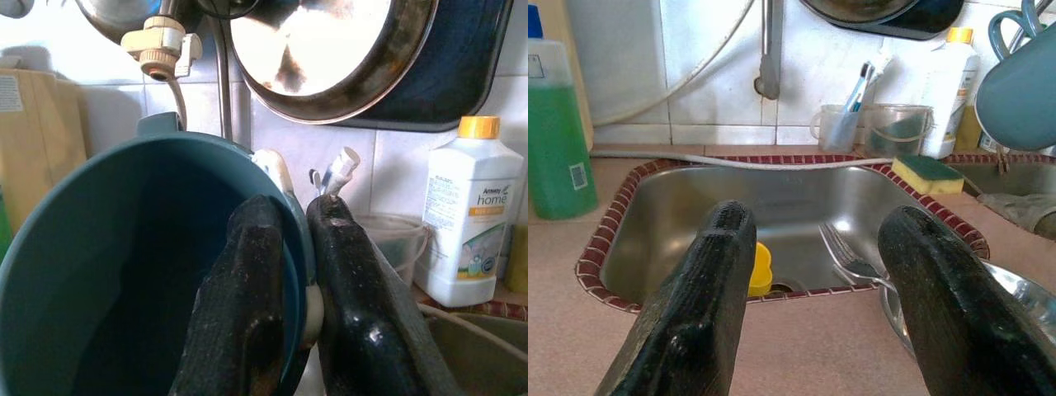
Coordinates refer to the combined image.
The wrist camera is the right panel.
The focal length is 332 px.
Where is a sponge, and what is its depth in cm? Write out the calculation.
Location: (928, 175)
Edge pixels: (891, 169), (963, 181)
Apparent size = √((963 − 891)² + (181 − 169)²) = 73 px
Physical size ≈ 11.1 cm
Depth = focal length × physical size ÷ apparent size = 332 × 11.1 ÷ 73 = 50.5 cm
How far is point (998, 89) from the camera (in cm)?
26.5
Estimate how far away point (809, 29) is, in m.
0.571
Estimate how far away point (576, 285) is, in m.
0.266
